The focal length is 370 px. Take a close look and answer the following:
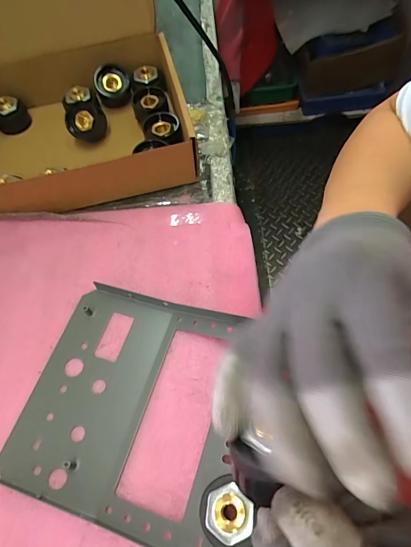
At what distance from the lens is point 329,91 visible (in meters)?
1.380

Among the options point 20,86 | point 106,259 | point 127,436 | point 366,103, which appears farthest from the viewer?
point 366,103

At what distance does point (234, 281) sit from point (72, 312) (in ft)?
0.454

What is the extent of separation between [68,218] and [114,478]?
0.755 ft

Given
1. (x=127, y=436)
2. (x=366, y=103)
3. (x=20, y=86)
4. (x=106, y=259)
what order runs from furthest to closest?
(x=366, y=103), (x=20, y=86), (x=106, y=259), (x=127, y=436)

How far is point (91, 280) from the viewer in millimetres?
322

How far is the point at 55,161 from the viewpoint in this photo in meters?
0.410

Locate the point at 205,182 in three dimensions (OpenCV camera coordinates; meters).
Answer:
(0.000, -0.091, 0.369)

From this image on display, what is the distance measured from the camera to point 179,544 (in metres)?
0.218

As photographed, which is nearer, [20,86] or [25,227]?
[25,227]

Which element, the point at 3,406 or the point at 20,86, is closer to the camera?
the point at 3,406

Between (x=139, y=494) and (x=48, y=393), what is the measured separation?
0.326 ft

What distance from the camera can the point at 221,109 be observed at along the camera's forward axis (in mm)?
433

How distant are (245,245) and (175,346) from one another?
0.109 meters

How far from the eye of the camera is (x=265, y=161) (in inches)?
61.48

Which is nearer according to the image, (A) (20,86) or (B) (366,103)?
(A) (20,86)

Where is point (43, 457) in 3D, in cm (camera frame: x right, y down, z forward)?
(-11.2, 12.7, 25.6)

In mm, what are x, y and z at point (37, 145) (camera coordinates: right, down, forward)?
(-190, -146, 419)

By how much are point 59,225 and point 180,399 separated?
0.203 m

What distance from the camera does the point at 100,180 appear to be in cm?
34.5

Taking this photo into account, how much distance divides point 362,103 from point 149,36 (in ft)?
3.868

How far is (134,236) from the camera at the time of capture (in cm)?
34.4

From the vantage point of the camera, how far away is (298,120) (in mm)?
1427
